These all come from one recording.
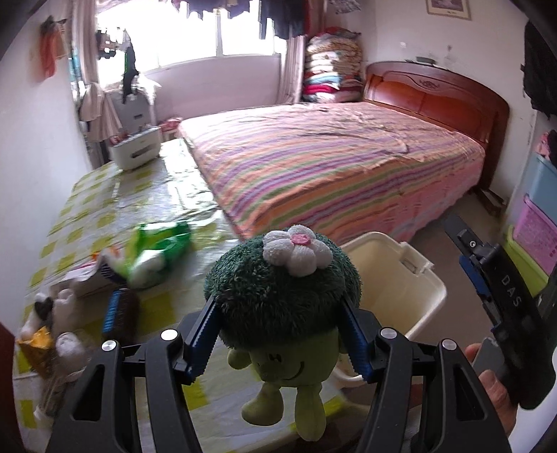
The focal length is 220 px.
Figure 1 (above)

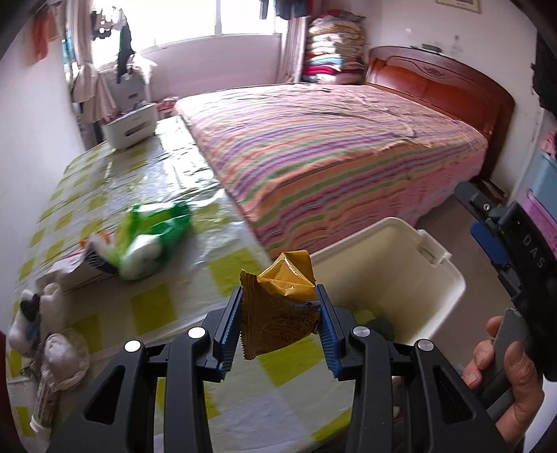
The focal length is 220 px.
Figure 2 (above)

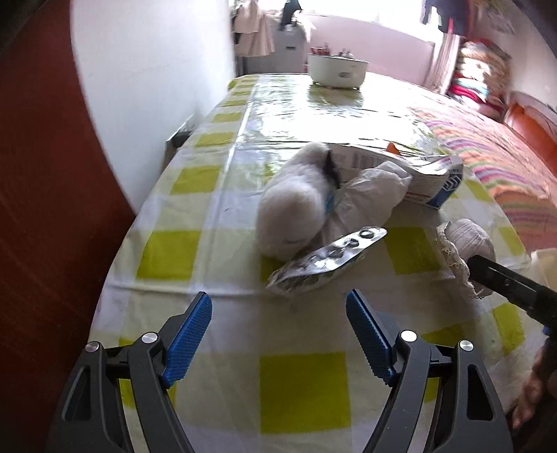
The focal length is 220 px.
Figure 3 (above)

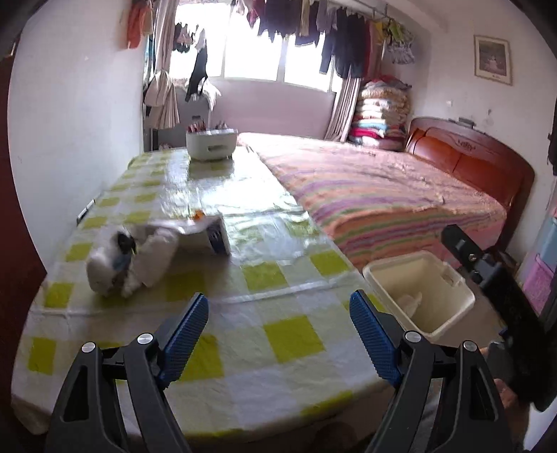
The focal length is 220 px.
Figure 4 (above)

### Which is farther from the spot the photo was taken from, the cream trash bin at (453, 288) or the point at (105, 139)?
point at (105, 139)

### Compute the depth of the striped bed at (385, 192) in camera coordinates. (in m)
0.712

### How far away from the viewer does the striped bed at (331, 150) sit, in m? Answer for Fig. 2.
0.483

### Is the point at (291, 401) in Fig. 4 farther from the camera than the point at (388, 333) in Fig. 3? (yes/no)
yes

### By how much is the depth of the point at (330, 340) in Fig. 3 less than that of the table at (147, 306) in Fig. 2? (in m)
0.079

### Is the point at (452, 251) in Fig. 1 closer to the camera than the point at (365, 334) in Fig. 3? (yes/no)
no

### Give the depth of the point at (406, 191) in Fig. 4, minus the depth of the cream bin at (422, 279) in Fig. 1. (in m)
0.509

